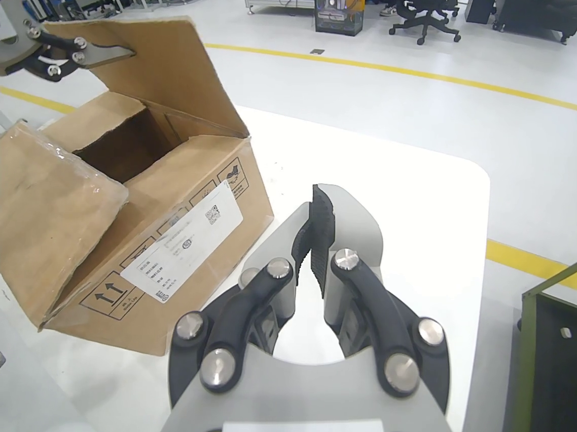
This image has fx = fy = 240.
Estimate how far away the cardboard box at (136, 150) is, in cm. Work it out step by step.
Physical span ~ 31.5 cm
Opposite edges: (136, 22), (136, 350)
Span in the image = 350 - 22 = 328 px
Distance from the camera = focal length * physical span / span in the image = 240 * 31.5 / 328 = 23.0 cm
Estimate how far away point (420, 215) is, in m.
0.382
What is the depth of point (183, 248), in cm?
25.1
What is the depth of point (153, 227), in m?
0.212
